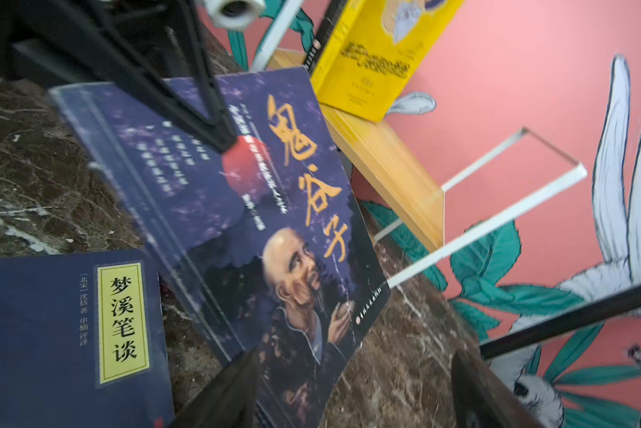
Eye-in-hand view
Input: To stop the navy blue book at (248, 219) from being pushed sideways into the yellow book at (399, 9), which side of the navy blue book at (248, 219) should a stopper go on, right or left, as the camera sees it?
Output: Right
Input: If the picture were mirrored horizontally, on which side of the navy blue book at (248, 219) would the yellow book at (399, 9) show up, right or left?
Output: Left
